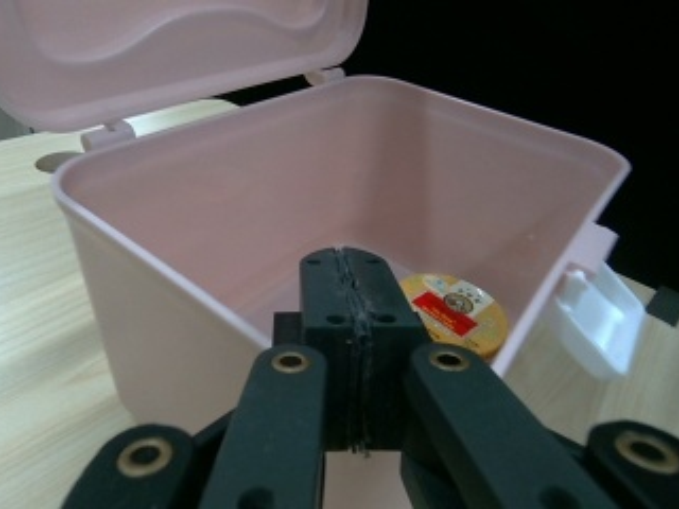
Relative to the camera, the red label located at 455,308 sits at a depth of 10 in.
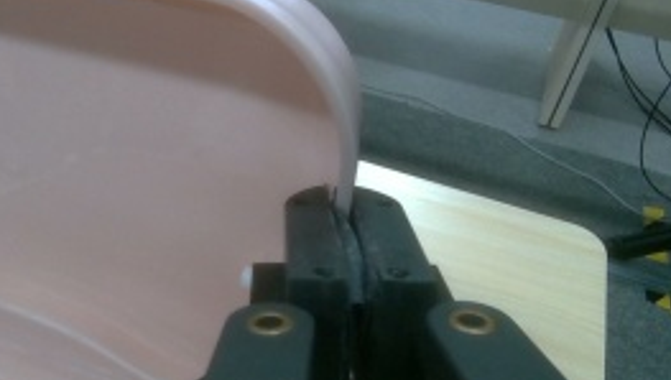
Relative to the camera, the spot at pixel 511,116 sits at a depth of 66 in.
